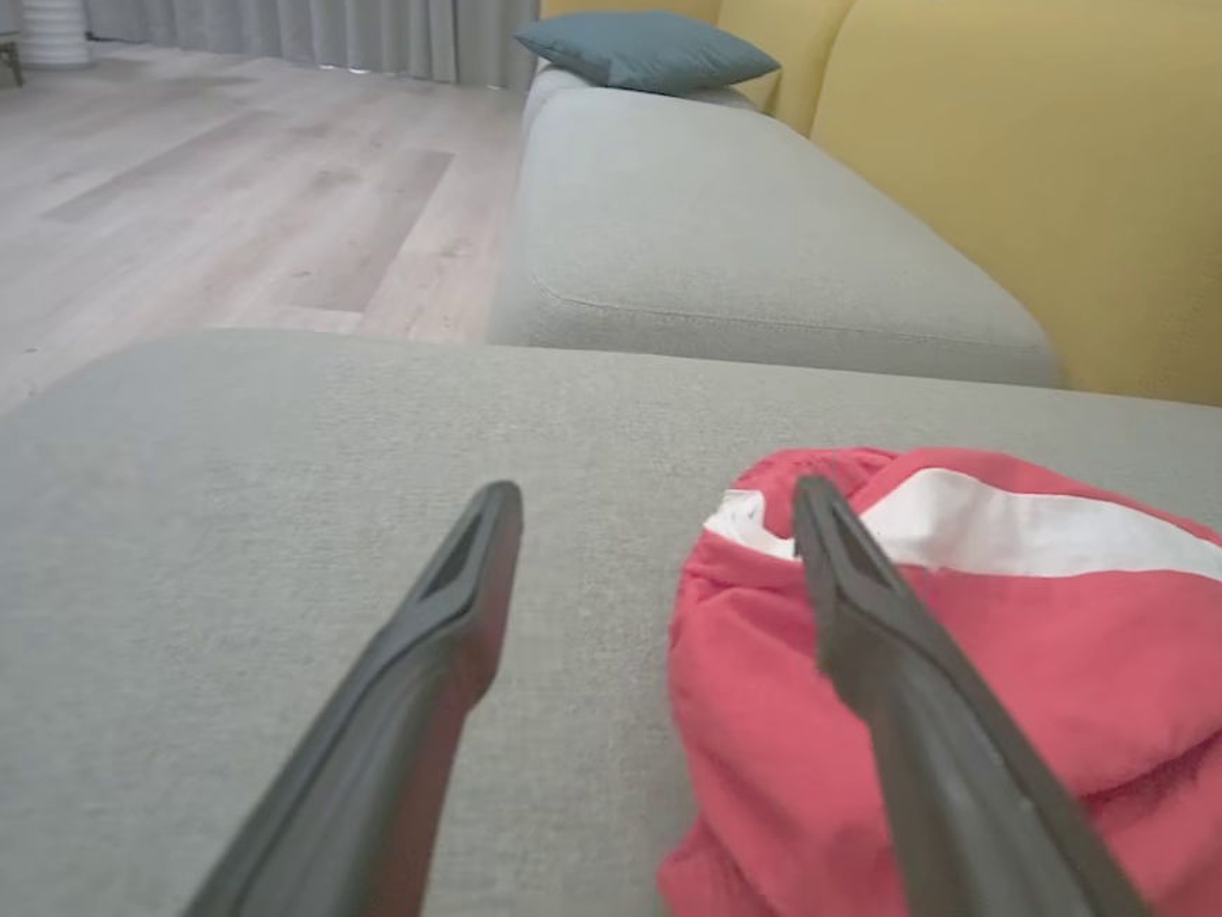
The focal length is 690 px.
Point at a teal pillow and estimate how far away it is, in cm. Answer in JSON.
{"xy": [643, 49], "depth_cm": 151.4}
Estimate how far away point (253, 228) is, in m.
1.459
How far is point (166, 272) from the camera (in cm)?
123.3
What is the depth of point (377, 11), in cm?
314.2
